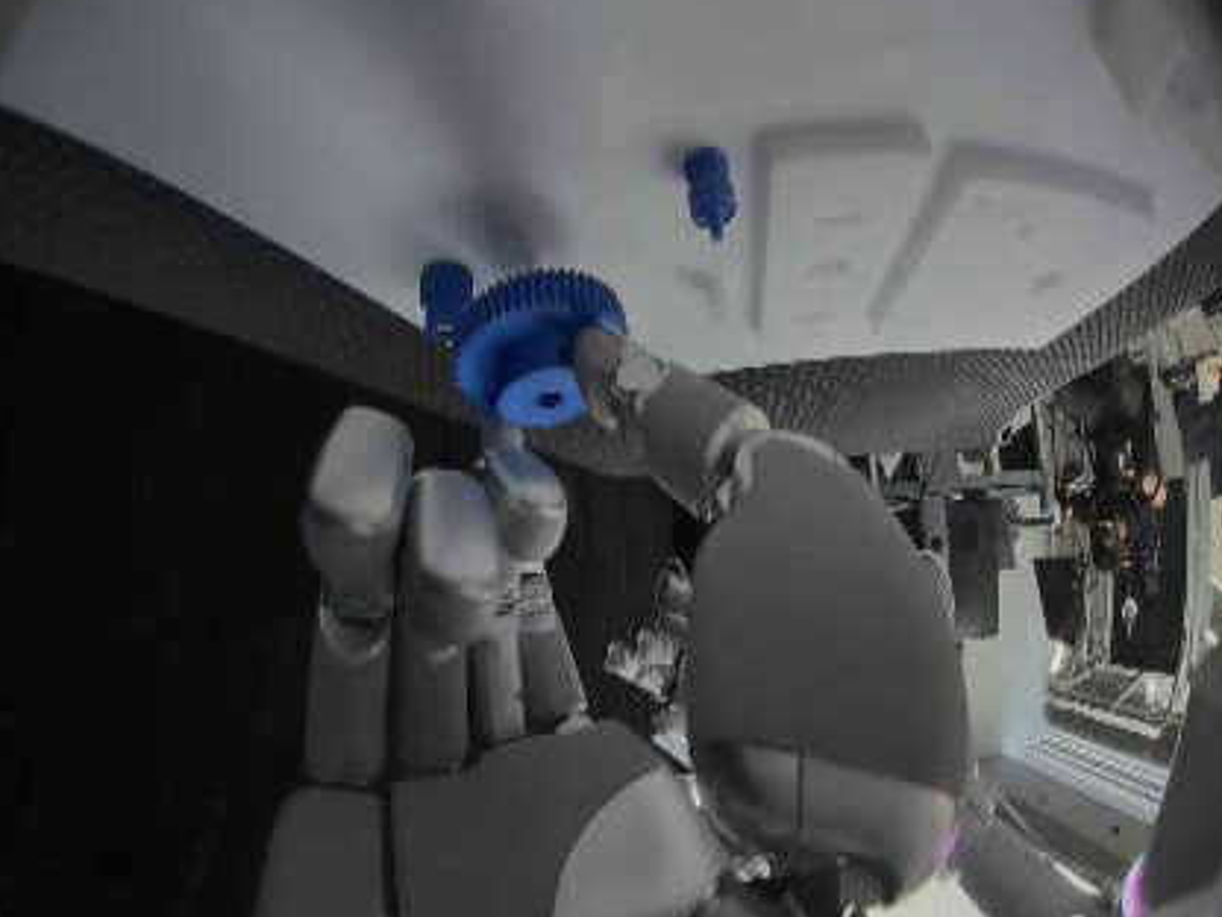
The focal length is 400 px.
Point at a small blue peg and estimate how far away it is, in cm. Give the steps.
Pixel: (706, 186)
Edges: (701, 148), (719, 238)
Span in the image = sqrt((719 - 701)^2 + (238 - 148)^2) = 92 px
Real span ≈ 2.3 cm
Distance = focal length * real span / span in the image = 400 * 2.3 / 92 = 10.0 cm
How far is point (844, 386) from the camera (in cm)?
28.3
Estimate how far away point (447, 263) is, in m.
0.138
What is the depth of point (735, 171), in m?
0.100
